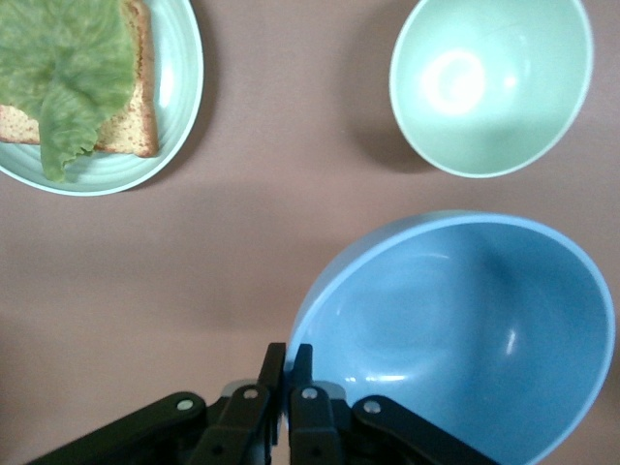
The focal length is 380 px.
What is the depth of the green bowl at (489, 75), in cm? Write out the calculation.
Real size: about 13.6 cm
Edges: (389, 88), (587, 88)
Size in the image = 587 - 389 = 198 px
Depth = focal length * real size / size in the image = 380 * 13.6 / 198 = 26.1 cm
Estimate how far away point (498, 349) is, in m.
0.184
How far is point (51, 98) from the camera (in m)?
0.258
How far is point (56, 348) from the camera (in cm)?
36.1
